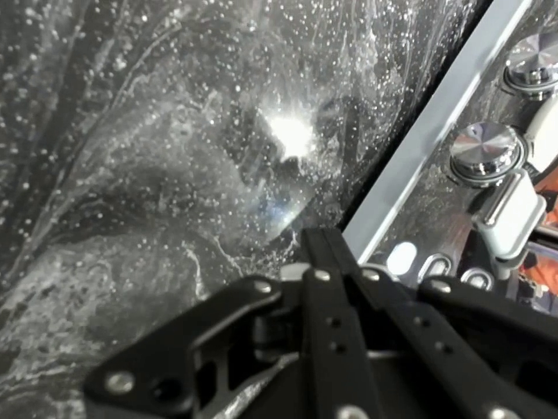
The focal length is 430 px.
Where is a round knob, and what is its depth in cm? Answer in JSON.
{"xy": [485, 149], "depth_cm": 20.4}
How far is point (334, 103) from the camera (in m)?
0.214
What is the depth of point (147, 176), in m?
0.165
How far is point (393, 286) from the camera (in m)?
0.122
